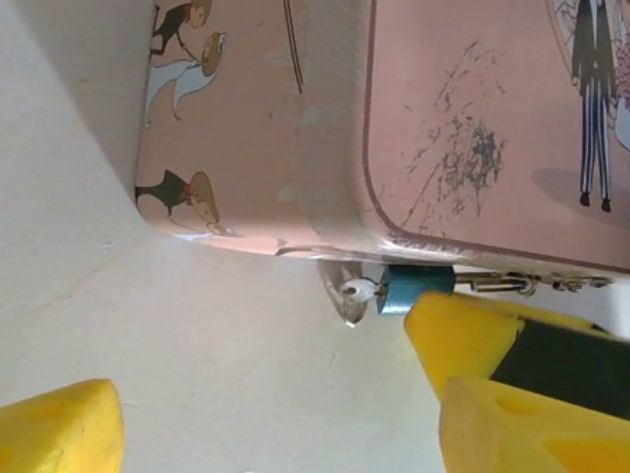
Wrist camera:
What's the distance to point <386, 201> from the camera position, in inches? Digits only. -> 4.3
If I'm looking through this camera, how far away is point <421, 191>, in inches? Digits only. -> 4.6
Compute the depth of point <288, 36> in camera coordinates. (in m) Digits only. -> 0.119
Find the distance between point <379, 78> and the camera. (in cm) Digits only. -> 10.7
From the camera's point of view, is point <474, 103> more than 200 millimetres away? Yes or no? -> No.
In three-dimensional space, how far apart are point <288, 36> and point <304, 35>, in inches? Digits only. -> 0.2
